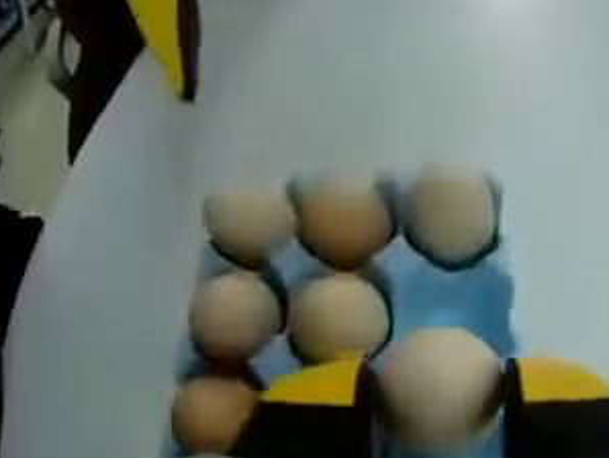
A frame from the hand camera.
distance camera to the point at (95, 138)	36.4 cm
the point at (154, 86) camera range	37.9 cm
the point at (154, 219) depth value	28.4 cm
